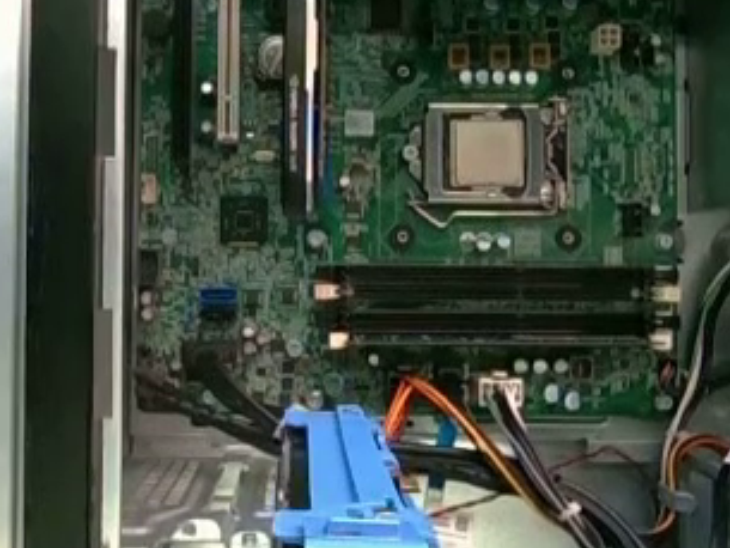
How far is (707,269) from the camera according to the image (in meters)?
0.450

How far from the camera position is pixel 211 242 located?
1.382 feet

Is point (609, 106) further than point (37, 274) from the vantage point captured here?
Yes

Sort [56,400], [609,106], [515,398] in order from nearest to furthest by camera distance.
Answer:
[56,400]
[515,398]
[609,106]

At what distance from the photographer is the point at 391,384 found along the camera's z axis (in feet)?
1.377

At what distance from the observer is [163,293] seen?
41.8 centimetres

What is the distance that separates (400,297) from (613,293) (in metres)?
0.095

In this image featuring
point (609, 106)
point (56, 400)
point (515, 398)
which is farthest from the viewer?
point (609, 106)

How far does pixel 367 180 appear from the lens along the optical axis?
427mm

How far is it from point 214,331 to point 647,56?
0.753ft

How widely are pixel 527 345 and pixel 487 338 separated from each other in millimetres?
20

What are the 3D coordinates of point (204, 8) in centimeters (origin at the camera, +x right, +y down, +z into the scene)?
(-7.3, -12.0, 42.2)

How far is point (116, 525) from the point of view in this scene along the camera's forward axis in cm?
27.3

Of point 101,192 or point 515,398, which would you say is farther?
point 515,398

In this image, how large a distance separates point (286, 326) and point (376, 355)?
0.138 feet

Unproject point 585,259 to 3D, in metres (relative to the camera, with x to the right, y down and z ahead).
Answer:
(0.098, -0.007, 0.435)

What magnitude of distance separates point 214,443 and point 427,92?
187 millimetres

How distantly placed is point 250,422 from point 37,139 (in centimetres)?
14.8

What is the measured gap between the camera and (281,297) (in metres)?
0.423

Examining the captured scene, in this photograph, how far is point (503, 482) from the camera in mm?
381

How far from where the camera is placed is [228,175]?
423mm

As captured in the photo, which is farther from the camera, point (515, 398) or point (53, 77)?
point (515, 398)

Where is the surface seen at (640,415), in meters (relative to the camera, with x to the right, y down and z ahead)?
(0.123, 0.064, 0.440)
